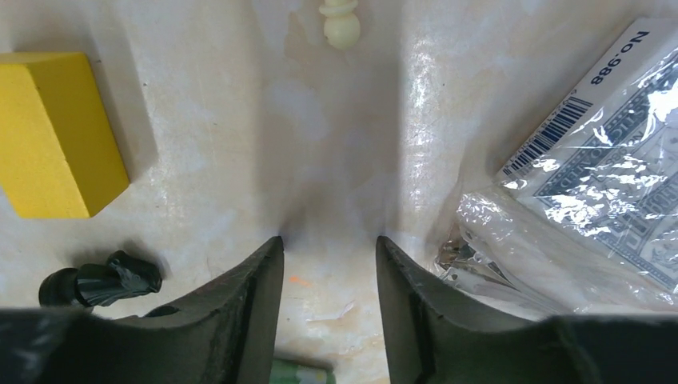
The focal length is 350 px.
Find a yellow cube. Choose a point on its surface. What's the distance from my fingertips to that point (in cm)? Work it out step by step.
Where the fingertips would meet: pixel (330, 242), depth ≈ 14.9 cm
Yellow cube: pixel (62, 168), depth ≈ 10.6 cm
Forward = object depth − fingertip depth = 10.6 − 14.9 = -4.3 cm
Right of the fingertips ≈ -8.2 cm
Down from the fingertips ≈ -2.9 cm
Straight-line distance = √(forward² + right² + down²) = √((-4.3)² + (-8.2)² + (-2.9)²) = 9.7 cm
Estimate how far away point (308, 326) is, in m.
0.177
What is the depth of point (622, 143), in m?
0.108
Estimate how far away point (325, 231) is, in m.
0.148
